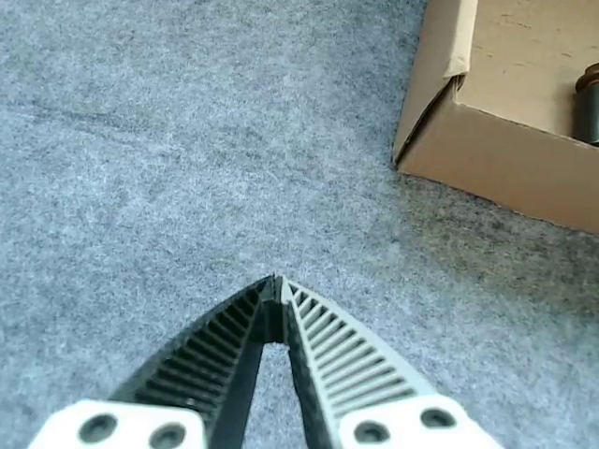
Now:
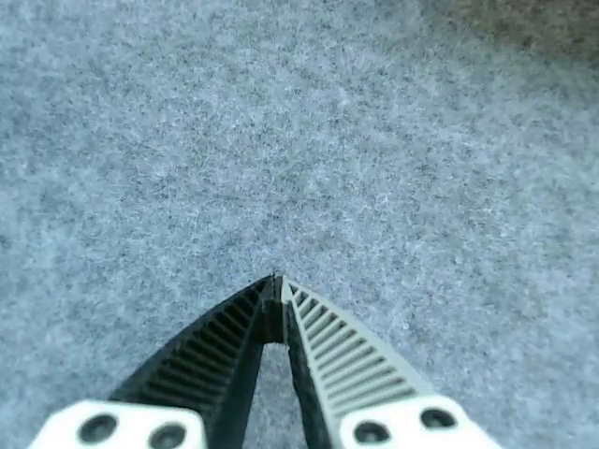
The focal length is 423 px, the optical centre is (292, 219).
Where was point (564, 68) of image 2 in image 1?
[510, 301]
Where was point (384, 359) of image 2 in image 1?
on the gripper
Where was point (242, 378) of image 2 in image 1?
on the gripper
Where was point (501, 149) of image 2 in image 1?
[461, 365]
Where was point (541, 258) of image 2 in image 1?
out of view
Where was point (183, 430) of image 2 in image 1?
on the gripper
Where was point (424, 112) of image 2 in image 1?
[399, 329]
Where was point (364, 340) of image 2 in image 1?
on the gripper
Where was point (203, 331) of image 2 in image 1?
on the gripper
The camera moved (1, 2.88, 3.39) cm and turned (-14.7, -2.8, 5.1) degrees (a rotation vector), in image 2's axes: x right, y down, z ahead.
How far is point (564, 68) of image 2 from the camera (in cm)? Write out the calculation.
In image 1: (510, 301)
Lens distortion: small
Without the rotation = (510, 301) rotated by (14.7, 2.8, -5.1) degrees = (536, 171)
Disparity in y = 171 - 68 = 103 px
Pixels from centre = 171 - 219 = -48 px
Depth = (focal length * move down - pixels from centre * move ahead) / disparity = (423 * 2.88 - (-48) * 3.39) / 103 = (1218.24 - (-162.72)) / 103 = 1380.96 / 103 = 13.4 cm
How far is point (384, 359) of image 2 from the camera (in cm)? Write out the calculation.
In image 1: it moves with the camera, so can't triangulate
Depth ~ 9.1 cm
